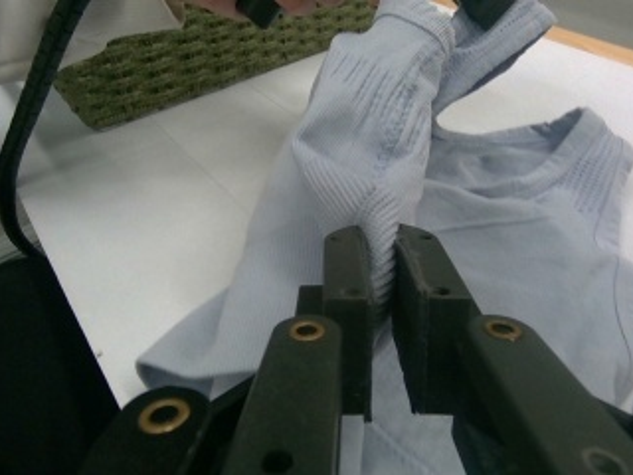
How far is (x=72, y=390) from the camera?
292mm

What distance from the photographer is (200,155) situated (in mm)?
319

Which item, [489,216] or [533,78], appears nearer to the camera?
[489,216]

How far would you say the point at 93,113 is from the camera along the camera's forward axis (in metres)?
0.33

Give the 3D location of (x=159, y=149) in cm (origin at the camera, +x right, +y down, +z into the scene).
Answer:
(-11.7, -6.6, 32.6)

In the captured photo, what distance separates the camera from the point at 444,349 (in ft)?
0.25

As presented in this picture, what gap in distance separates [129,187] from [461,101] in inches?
10.71

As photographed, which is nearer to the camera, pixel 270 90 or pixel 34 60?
pixel 34 60

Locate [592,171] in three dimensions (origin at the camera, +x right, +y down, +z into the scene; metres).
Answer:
(0.171, -0.041, 0.256)

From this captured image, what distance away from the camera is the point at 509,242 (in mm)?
220

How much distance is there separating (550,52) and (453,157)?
24.2 centimetres

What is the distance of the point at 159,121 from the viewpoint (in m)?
0.35

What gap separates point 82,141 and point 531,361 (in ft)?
1.17

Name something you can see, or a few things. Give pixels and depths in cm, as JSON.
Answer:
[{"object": "garment", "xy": [531, 198], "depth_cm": 24.9}, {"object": "fabric", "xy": [384, 187], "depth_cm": 11.6}]

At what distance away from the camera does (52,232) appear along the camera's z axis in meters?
0.27

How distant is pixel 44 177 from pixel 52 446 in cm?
17.8

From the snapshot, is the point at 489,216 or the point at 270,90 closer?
the point at 489,216

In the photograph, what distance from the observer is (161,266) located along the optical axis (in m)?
0.25
